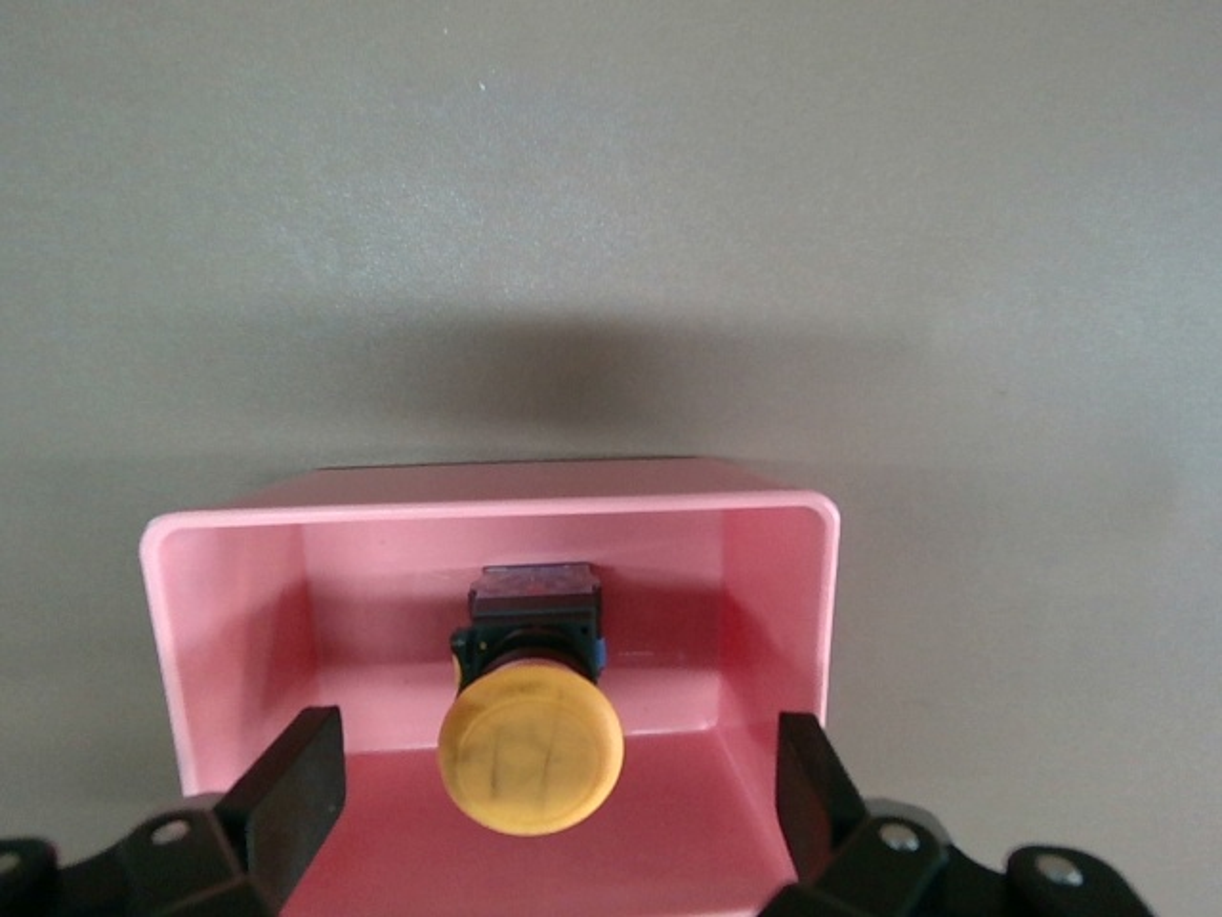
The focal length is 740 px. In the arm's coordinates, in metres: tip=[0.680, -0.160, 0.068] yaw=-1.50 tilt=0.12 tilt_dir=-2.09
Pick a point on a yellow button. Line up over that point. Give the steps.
Yellow button: pixel (531, 736)
Going straight down, the gripper lands at: (567, 730)
Gap right in the image ≈ -0.007 m
Gap up in the image ≈ 0.008 m
Image right, in the arm's axes = (cos(yaw), sin(yaw)) = (cos(-1.50), sin(-1.50)) = (0.071, -0.997)
Image up, in the arm's axes = (-sin(yaw), cos(yaw)) = (0.997, 0.071)
Move = gap right × image right + gap up × image up = -0.007 × (0.071, -0.997) + 0.008 × (0.997, 0.071) = (0.007, 0.008) m
Target = tip + move = (0.680, -0.160) + (0.007, 0.008) = (0.687, -0.152) m
Length of the move = √(0.007² + 0.008²) = 0.011 m
Already lined up (within 0.02 m)? 0.011 < 0.02, so yes
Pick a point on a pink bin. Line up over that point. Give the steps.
Pink bin: pixel (316, 591)
Going straight down, the gripper lands at: (567, 730)
Gap right in the image ≈ -0.072 m
Gap up in the image ≈ 0.012 m
Image right, in the arm's axes = (cos(yaw), sin(yaw)) = (cos(-1.50), sin(-1.50)) = (0.071, -0.997)
Image up, in the arm's axes = (-sin(yaw), cos(yaw)) = (0.997, 0.071)
Move = gap right × image right + gap up × image up = -0.072 × (0.071, -0.997) + 0.012 × (0.997, 0.071) = (0.007, 0.073) m
Target = tip + move = (0.680, -0.160) + (0.007, 0.073) = (0.687, -0.087) m
Length of the move = √(0.007² + 0.073²) = 0.073 m
Already lined up (within 0.02 m)? 0.073 ≥ 0.02, so no
